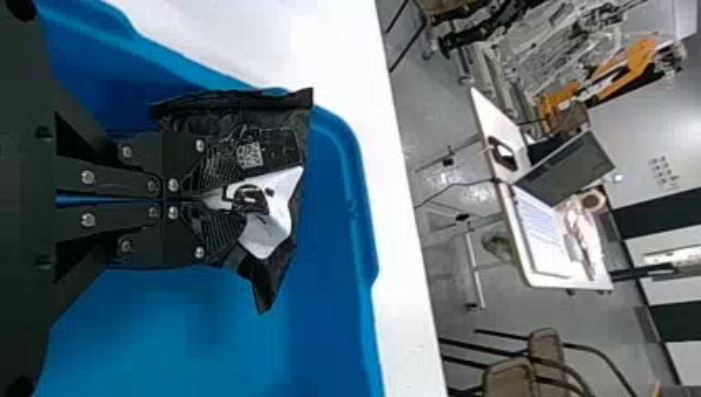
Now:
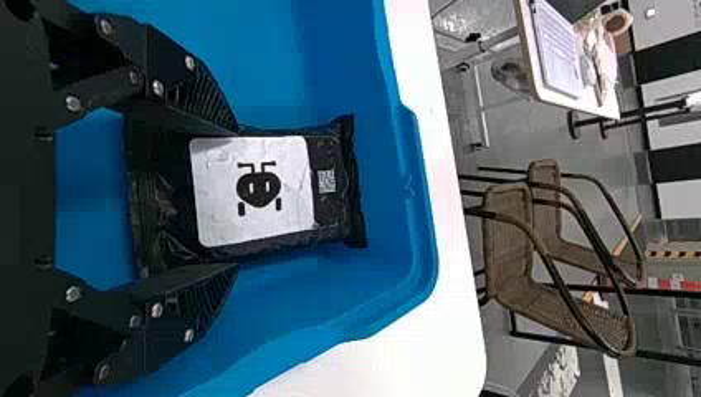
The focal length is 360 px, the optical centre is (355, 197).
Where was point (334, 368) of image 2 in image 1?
out of view
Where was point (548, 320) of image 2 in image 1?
out of view
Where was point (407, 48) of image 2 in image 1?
[394, 289]
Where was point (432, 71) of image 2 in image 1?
[420, 306]
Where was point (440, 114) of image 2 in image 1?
[429, 353]
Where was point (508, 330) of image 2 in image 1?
out of view
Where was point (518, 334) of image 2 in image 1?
out of view
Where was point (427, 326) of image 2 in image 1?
out of view
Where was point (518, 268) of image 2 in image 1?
out of view
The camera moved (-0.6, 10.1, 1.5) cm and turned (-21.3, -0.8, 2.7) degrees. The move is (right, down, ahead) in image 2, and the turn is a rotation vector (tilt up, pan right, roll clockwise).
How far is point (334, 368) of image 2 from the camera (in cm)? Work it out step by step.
Match in image 1: out of view, so can't triangulate
Depth by eye: about 26.3 cm
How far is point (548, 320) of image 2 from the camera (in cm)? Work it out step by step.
Match in image 1: out of view, so can't triangulate
Depth by eye: about 107.8 cm
